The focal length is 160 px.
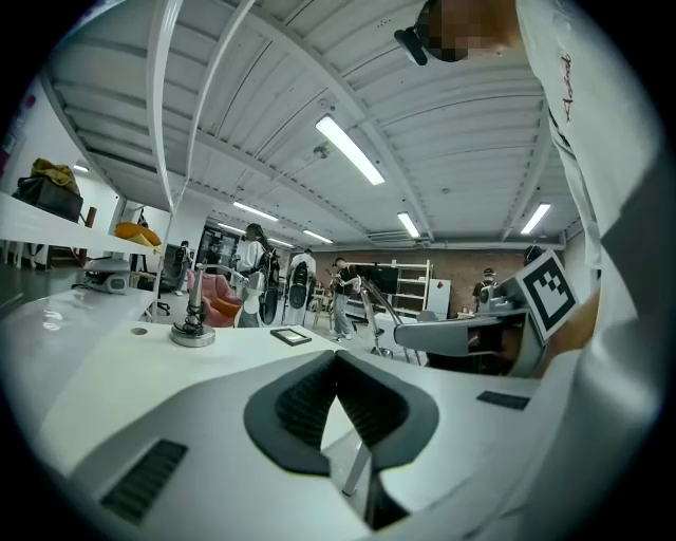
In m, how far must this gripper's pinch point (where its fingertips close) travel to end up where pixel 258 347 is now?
0.520

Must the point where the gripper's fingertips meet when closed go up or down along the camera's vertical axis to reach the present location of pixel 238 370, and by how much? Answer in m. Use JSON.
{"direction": "down", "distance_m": 0.207}

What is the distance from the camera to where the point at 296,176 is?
2.789 meters

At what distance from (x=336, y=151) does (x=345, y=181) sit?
0.727 metres

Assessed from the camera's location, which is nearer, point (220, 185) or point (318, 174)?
point (318, 174)

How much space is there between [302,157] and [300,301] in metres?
2.474

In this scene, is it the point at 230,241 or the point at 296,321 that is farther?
the point at 230,241

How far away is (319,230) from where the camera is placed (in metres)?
4.995

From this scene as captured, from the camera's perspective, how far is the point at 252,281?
454 millimetres

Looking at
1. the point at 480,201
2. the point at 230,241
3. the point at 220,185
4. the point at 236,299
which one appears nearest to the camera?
the point at 236,299

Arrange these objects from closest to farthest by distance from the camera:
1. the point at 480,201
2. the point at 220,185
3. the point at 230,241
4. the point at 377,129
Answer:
the point at 377,129 < the point at 480,201 < the point at 220,185 < the point at 230,241

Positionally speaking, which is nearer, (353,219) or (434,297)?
(434,297)

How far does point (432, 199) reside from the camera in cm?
272.3

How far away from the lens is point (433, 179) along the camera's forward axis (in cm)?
219.3

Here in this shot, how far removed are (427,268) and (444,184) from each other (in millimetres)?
2258

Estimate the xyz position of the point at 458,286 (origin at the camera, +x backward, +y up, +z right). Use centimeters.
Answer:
(-375.7, -51.3, 336.1)

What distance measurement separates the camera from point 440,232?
13.295ft

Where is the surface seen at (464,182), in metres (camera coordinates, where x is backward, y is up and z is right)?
(-2.021, 1.416, 2.091)

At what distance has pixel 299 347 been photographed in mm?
564

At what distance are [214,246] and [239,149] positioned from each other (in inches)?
122.73

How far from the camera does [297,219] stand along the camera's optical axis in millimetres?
4814

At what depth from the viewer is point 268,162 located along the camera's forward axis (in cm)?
238.7

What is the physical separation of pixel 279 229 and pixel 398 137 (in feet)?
13.851

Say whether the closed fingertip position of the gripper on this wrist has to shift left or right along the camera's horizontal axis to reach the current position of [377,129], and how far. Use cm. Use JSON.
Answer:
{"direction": "right", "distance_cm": 45.5}

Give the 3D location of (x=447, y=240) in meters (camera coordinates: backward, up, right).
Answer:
(-4.027, 0.805, 3.178)

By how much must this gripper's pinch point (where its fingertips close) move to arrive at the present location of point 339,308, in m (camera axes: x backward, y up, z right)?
(-2.986, -0.733, 0.047)

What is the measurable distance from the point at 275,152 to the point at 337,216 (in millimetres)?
2119
